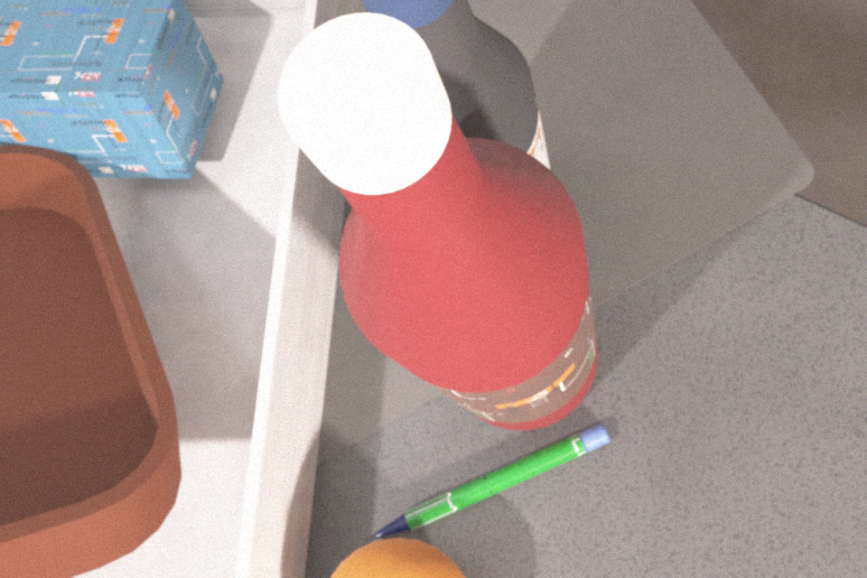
extra camera distance the pen at [497, 481] compared to the surface at [56, 577] = 7.6 cm.
direct distance the pen at [497, 481]–the surface at [8, 153] = 30.2 cm.
straight-line distance the surface at [88, 5] to the bottle at [443, 228] = 34.2 cm.
point-to-point distance the surface at [230, 107]–the surface at [56, 577] = 27.0 cm.
the surface at [88, 5] camera distance = 46.9 cm.
